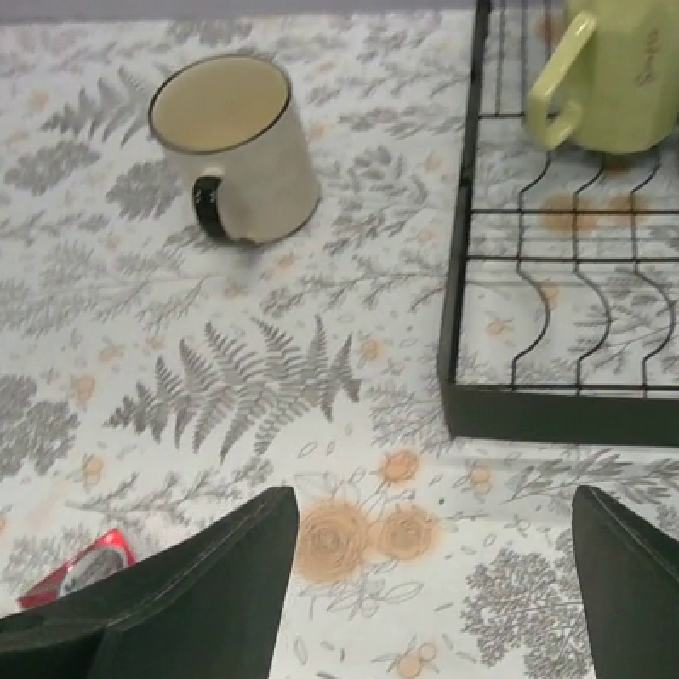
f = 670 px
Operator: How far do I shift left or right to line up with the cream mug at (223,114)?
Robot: Roughly 13.9 centimeters left.
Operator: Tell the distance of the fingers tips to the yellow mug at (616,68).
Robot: About 34.2 centimeters from the yellow mug at (616,68).
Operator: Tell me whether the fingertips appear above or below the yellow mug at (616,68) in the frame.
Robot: The fingertips appear below the yellow mug at (616,68) in the frame.
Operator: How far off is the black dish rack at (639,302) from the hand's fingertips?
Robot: Around 29.9 centimeters, I'd say.
